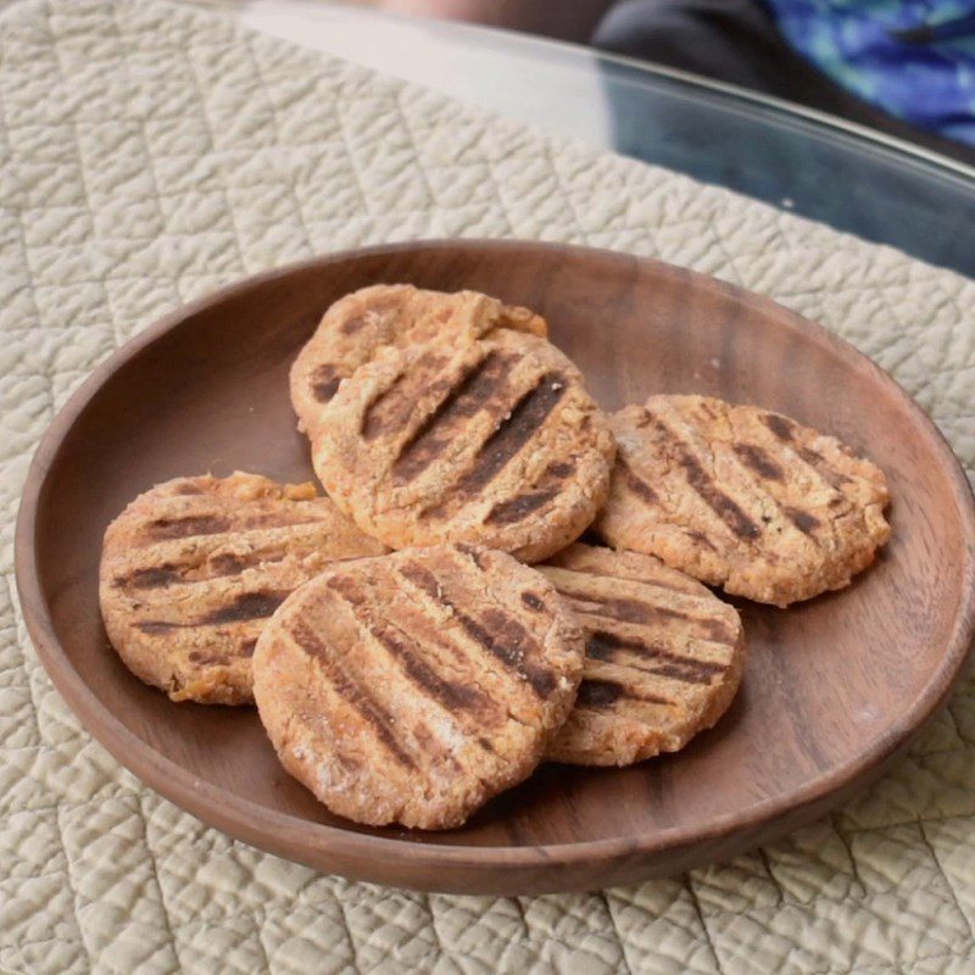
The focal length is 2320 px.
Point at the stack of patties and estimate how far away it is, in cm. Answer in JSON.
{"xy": [455, 572], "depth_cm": 52.4}
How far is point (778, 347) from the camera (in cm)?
61.4
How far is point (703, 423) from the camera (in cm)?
58.5
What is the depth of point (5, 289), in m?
0.684
